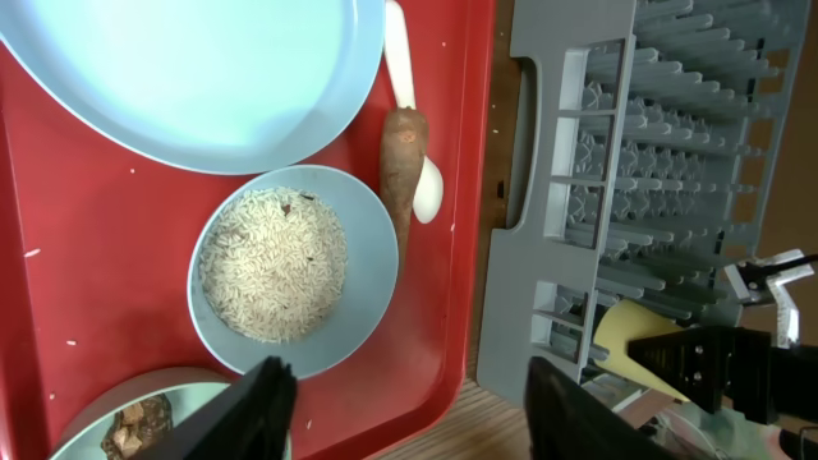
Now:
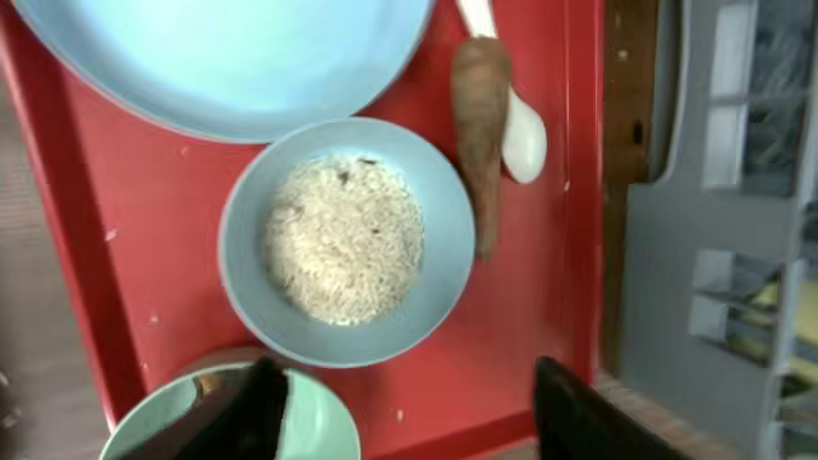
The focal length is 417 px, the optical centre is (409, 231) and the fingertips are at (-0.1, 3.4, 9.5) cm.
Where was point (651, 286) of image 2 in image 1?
[503, 307]
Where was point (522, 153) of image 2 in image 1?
[425, 200]
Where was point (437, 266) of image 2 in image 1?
[356, 291]
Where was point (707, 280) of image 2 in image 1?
[541, 303]
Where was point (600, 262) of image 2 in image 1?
[472, 288]
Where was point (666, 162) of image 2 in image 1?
[520, 214]
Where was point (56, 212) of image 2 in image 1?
out of view
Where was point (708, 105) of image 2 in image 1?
[549, 179]
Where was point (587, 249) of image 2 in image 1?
[463, 278]
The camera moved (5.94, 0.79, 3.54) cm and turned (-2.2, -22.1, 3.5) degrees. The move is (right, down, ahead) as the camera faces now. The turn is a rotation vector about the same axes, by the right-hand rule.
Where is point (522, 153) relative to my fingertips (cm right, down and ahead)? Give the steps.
In image 1: (425, 200)
Lens distortion: small
With the camera's turn undone = (425, 200) rotated by (2.2, 22.1, -3.5) degrees = (595, 174)
Shift in x = 595 − 522 = 73 px
Pixels from centre = 595 − 409 = 186 px
Depth = (focal length × move right − pixels from centre × move ahead) / shift = (417 × 5.94 − 186 × 3.54) / 73 = (2476.98 − 658.44) / 73 = 1818.54 / 73 = 24.9 cm
Right of the camera = (x − centre x) × depth / focal length = (522 − 409) × 24.9 / 417 = 6.7 cm
Down from the camera = (y − centre y) × depth / focal length = (153 − 231) × 24.9 / 417 = -4.7 cm
From the fingertips = (right, down, depth) − fingertips = (6.7, -4.7, 24.9) − (-0.1, 3.4, 9.5) = (6.8, -8.1, 15.4) cm
Is that point where the fingertips would close? no
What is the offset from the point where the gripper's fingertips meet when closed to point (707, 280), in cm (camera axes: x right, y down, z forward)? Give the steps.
In image 1: (541, 303)
Lens distortion: small
With the camera's turn undone = (541, 303) rotated by (2.2, 22.1, -3.5) degrees = (758, 286)
Shift in x = 758 − 707 = 51 px
Pixels from centre = 758 − 409 = 349 px
Depth = (focal length × move right − pixels from centre × move ahead) / shift = (417 × 5.94 − 349 × 3.54) / 51 = (2476.98 − 1235.46) / 51 = 1241.52 / 51 = 24.3 cm
Right of the camera ≈ 17.6 cm
Down from the camera ≈ 2.9 cm
From the fingertips = (right, down, depth) − fingertips = (17.6, 2.9, 24.3) − (-0.1, 3.4, 9.5) = (17.7, -0.5, 14.8) cm
Is that point where the fingertips would close? no
